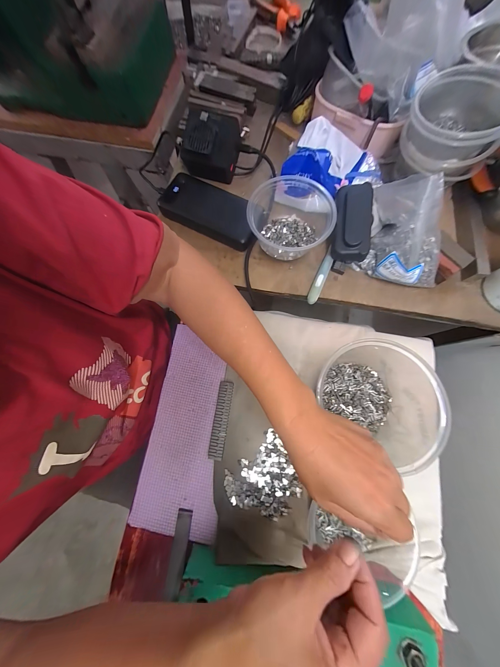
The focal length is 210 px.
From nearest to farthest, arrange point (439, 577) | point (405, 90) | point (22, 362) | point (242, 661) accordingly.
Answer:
1. point (242, 661)
2. point (22, 362)
3. point (439, 577)
4. point (405, 90)

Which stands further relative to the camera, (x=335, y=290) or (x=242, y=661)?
(x=335, y=290)

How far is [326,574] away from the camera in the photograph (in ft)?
0.489

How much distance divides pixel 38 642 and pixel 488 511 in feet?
2.043

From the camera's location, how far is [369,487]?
157 mm

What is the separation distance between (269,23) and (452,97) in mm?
413

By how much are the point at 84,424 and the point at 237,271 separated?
27.6 cm

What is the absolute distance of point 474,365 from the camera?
1.350 feet

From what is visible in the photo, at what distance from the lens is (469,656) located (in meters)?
0.342

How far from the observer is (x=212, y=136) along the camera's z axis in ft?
0.976

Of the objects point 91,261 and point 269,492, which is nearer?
point 91,261

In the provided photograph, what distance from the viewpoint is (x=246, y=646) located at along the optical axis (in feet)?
0.433

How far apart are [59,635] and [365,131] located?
0.666 metres

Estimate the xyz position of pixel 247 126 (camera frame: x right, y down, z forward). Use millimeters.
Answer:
(-5, -371, 381)

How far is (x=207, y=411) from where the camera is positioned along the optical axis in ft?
0.987

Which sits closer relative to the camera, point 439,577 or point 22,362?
point 22,362

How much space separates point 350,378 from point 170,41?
0.765m

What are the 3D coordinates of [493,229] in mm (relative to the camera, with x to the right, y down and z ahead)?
(372, -159, 324)

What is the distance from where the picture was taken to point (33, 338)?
17.1 cm

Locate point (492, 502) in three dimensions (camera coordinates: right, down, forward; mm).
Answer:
(421, 293, 368)

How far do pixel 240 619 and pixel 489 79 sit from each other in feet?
1.945

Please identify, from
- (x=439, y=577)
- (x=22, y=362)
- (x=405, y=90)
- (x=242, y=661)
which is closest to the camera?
(x=242, y=661)

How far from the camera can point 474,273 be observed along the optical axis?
299mm
